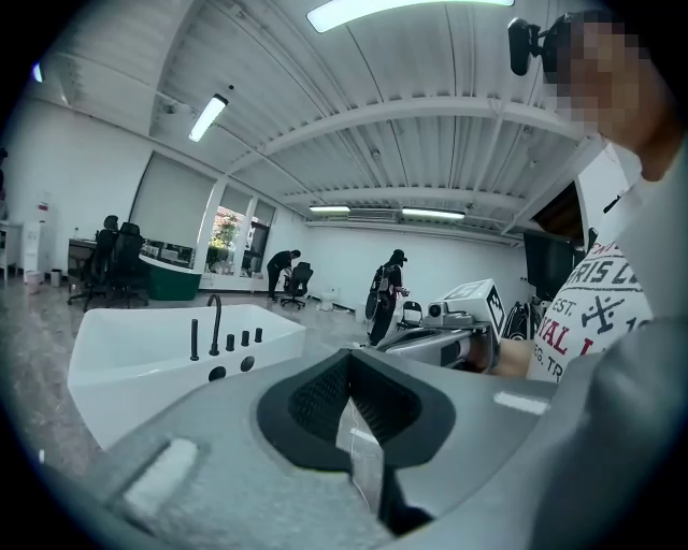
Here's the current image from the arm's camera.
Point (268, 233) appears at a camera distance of 4.3 m.
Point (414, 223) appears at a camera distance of 4.0 m.
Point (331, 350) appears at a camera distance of 2.1 m.
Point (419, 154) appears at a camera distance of 1.8 m.
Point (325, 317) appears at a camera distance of 3.6 m.
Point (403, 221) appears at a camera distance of 4.1 m.
